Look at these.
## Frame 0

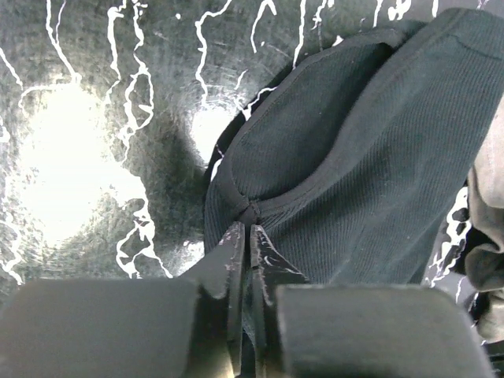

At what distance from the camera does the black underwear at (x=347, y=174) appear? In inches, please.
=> Maybe 6.5 inches.
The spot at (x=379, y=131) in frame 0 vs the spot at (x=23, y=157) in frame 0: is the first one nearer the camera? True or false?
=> false
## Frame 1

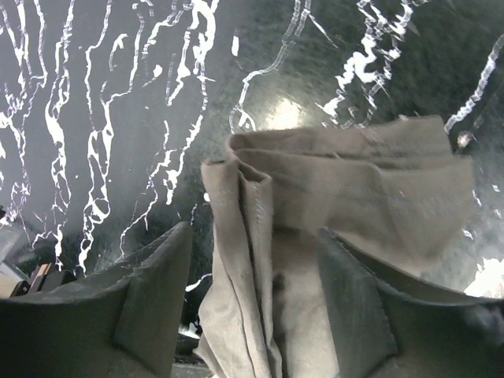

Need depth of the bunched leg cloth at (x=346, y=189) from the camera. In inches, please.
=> Roughly 6.0 inches.
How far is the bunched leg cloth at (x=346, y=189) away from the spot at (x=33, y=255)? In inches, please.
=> About 12.8 inches apart.
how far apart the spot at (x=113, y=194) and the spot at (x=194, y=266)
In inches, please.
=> That's roughly 3.5 inches.
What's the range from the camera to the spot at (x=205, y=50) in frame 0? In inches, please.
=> I'd say 5.2 inches.
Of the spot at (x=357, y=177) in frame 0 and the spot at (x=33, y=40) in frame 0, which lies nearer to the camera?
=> The spot at (x=33, y=40) in frame 0 is closest.
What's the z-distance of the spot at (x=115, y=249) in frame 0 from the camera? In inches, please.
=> Maybe 5.7 inches.
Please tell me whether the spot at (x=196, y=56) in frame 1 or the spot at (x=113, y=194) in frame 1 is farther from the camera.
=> It would be the spot at (x=113, y=194) in frame 1.
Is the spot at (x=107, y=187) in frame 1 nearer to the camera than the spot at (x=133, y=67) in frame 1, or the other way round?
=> Going with the spot at (x=133, y=67) in frame 1.
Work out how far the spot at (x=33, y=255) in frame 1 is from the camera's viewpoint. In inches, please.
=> The spot at (x=33, y=255) in frame 1 sits about 12.3 inches away.
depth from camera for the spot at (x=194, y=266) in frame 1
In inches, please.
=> The spot at (x=194, y=266) in frame 1 sits about 8.9 inches away.
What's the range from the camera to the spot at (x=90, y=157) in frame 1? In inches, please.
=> Looks like 9.8 inches.
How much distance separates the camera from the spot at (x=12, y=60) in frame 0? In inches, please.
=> Around 4.4 inches.
